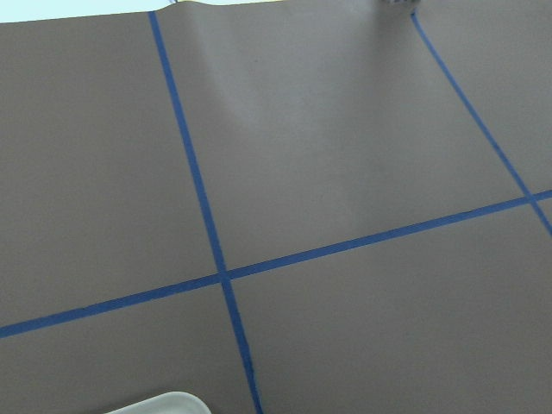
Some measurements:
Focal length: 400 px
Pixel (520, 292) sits 450 mm from the camera.
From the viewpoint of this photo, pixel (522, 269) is 463 mm away.
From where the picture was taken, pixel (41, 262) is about 390 mm away.
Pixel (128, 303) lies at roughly 385 mm from the camera.
